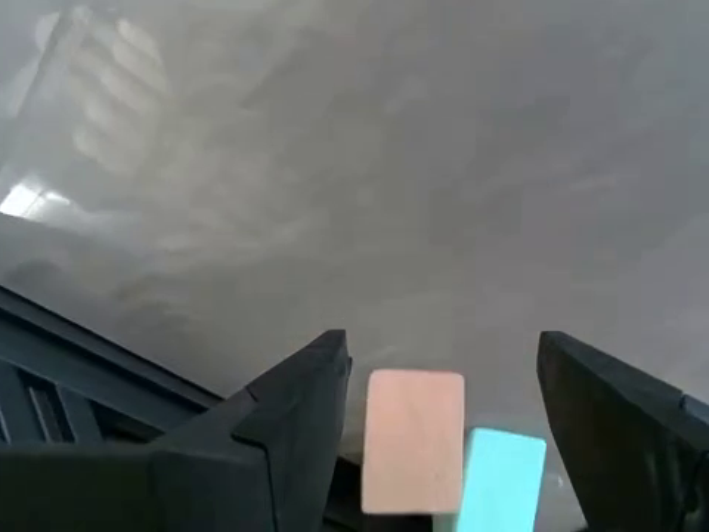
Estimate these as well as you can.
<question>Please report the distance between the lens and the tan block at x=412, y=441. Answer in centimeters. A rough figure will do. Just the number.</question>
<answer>13</answer>
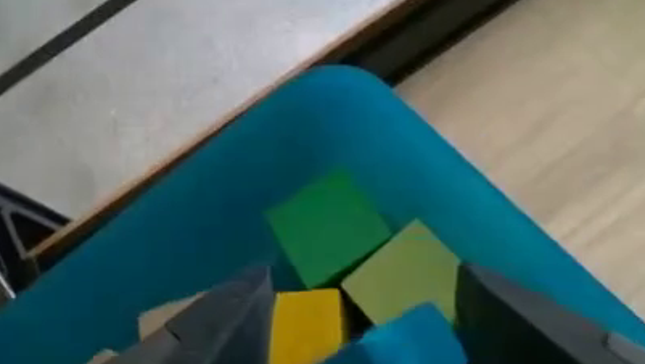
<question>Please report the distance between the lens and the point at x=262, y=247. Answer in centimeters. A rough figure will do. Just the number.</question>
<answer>16</answer>
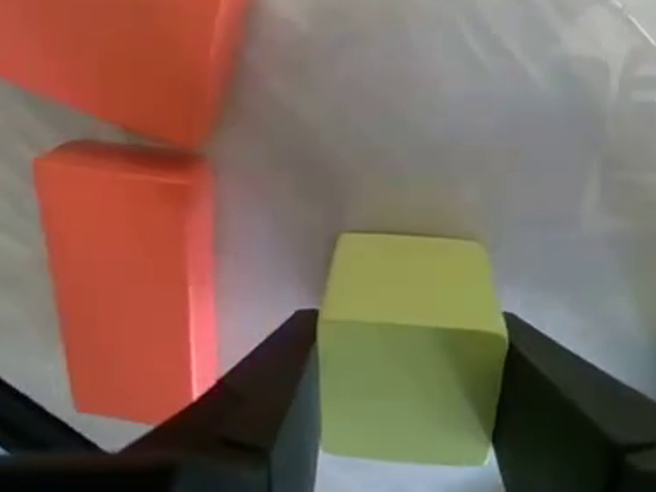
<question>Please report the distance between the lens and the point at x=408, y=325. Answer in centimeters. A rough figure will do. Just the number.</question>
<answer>9</answer>
